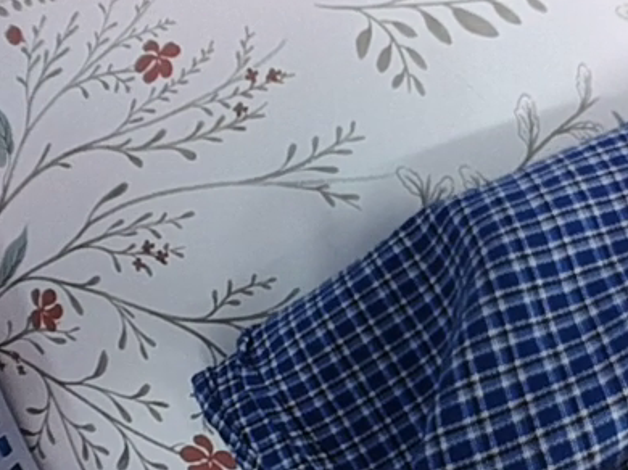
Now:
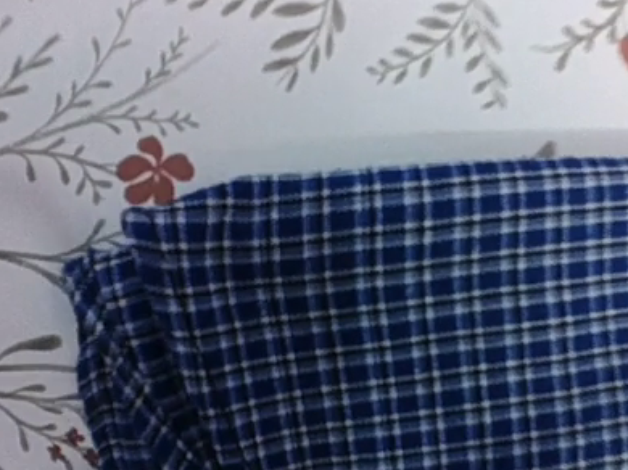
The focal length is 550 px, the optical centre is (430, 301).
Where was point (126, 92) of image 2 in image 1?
[127, 24]
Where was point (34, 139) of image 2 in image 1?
[82, 74]
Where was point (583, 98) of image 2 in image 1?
out of view
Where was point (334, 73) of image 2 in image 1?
out of view
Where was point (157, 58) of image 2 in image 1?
out of view
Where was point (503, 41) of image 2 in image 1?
out of view
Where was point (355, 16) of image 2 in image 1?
out of view
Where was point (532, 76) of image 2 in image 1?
out of view
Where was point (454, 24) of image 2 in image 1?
out of view
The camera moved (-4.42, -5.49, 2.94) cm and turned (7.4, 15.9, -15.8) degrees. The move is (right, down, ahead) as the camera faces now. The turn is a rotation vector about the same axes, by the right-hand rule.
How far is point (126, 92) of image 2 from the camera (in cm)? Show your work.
In image 1: (127, 24)
Lens distortion: too large to triangulate
Depth by eye ≈ 9.1 cm
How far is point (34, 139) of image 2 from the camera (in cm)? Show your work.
In image 1: (82, 74)
Lens distortion: too large to triangulate
Depth by eye ≈ 8.7 cm
